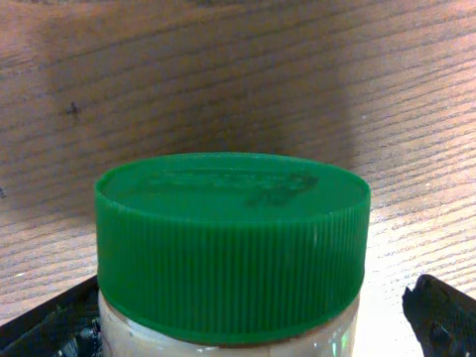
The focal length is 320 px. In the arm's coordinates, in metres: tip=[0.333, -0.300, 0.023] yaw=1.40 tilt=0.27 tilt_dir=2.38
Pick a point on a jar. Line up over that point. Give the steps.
Jar: pixel (238, 335)
Where the gripper would land: (246, 247)
Offset right in the picture ≈ -0.008 m
Offset up in the picture ≈ 0.012 m (measured parallel to the ground, though from here the point appears below the landing spot)
Picture right, in the arm's axes = (cos(yaw), sin(yaw)) = (cos(1.40), sin(1.40)) = (0.170, 0.985)
Picture up, in the arm's axes = (-sin(yaw), cos(yaw)) = (-0.985, 0.170)
Move = offset right × picture right + offset up × picture up = -0.008 × (0.170, 0.985) + 0.012 × (-0.985, 0.170) = (-0.013, -0.006) m
Goal = tip + move = (0.333, -0.300) + (-0.013, -0.006) = (0.320, -0.306) m
Distance to move = √((-0.013)² + (-0.006)²) = 0.014 m
Lined up before the move (within 0.02 m)? 0.014 < 0.02, so yes
